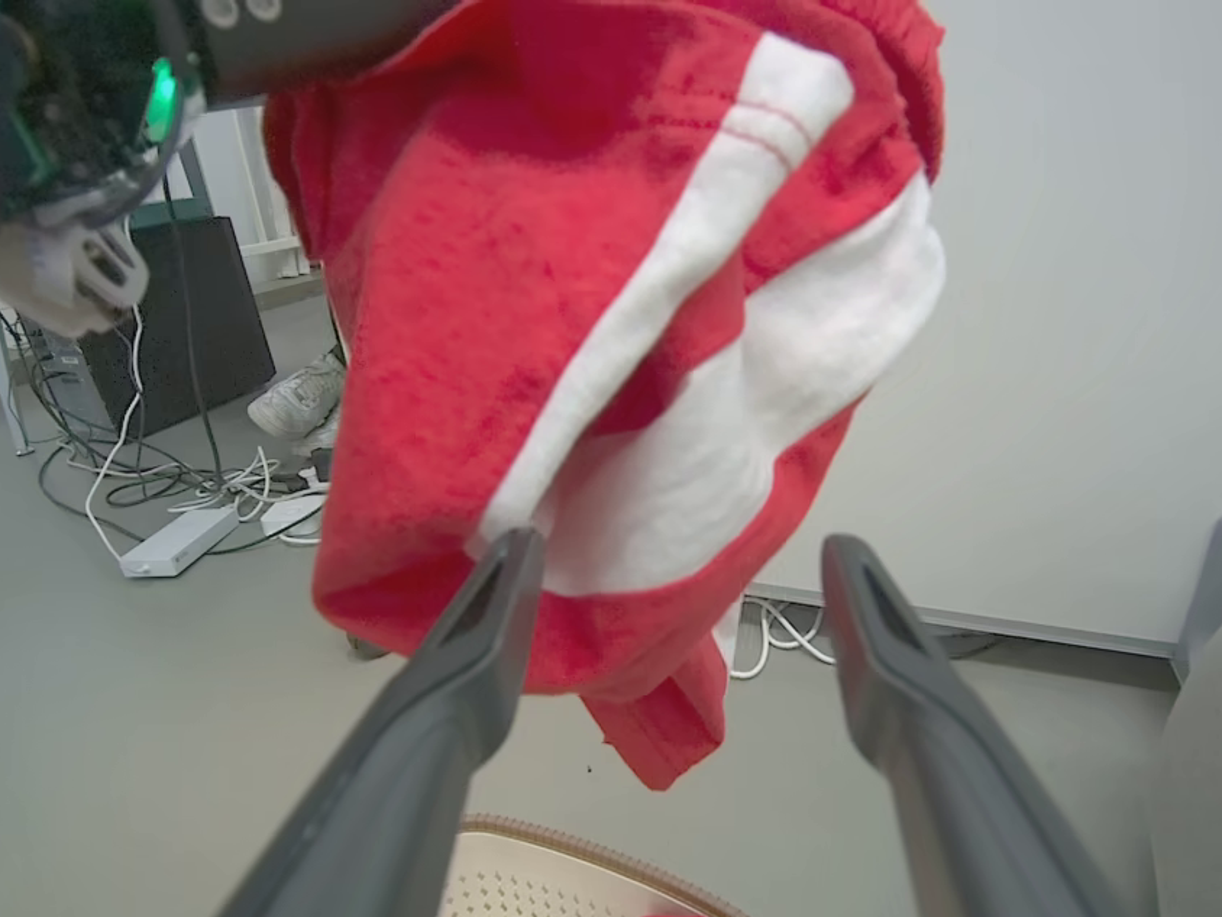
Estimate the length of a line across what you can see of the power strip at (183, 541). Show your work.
Real size ~ 19.9 cm
Opposite edges: (133, 577), (231, 508)
Apparent size = sqrt((231 - 133)**2 + (577 - 508)**2) = 120 px
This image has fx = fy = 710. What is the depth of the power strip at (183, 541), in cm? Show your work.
Distance from the camera = focal length * real size / apparent size = 710 * 19.9 / 120 = 117.7 cm
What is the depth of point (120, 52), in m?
0.143
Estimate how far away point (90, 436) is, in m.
1.690
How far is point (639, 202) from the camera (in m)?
0.097
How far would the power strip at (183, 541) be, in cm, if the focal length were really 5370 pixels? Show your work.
Distance from the camera = focal length * real size / apparent size = 5370 * 19.9 / 120 = 890.5 cm
